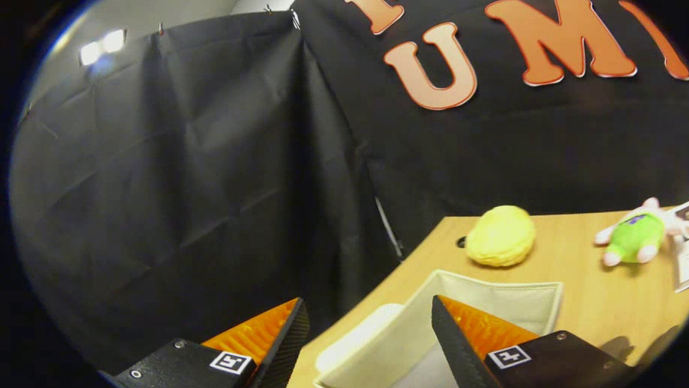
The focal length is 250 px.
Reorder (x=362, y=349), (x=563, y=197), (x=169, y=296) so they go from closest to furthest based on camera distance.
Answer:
(x=362, y=349) → (x=563, y=197) → (x=169, y=296)

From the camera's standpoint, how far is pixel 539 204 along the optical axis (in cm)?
58.6

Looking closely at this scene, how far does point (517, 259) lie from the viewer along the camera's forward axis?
15.90 inches

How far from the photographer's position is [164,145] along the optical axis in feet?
2.200

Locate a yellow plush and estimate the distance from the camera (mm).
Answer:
(500,235), 434 mm

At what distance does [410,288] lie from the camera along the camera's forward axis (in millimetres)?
567

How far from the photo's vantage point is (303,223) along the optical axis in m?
0.899

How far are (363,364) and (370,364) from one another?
1.5 cm

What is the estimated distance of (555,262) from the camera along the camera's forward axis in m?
0.368

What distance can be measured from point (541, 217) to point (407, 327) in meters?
0.544

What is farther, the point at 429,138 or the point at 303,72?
the point at 303,72

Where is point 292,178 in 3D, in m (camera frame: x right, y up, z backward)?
(-0.191, 0.065, -0.891)

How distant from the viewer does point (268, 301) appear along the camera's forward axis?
2.541 ft

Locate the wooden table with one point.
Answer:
(595, 301)

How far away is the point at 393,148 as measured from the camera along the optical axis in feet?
3.149

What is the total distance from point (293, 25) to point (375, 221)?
4.036 feet

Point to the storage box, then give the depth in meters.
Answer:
(481, 294), 0.271 meters

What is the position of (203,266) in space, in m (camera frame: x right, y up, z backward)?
(-0.467, -0.266, -0.683)

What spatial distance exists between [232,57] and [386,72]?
66.3 centimetres

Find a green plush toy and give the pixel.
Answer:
[635, 236]

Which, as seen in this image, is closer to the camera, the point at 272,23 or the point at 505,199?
the point at 505,199
